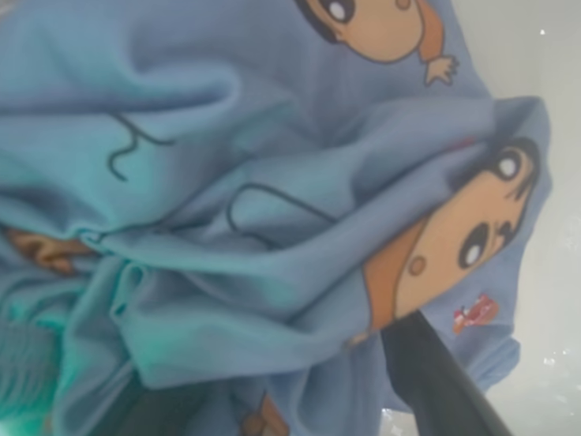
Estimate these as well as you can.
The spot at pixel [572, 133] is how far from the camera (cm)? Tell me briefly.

About 12 cm from the camera.

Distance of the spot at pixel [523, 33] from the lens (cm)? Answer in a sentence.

It's roughly 11 cm from the lens.

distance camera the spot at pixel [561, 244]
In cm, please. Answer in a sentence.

The depth is 13 cm.

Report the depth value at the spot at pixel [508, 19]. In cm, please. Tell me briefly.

About 11 cm from the camera.

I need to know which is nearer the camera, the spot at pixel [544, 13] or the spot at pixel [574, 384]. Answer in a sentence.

Pretty sure it's the spot at pixel [544, 13].

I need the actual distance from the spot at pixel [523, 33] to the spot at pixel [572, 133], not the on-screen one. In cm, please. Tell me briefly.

About 4 cm.

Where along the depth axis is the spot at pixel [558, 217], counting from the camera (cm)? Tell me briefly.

Approximately 13 cm.

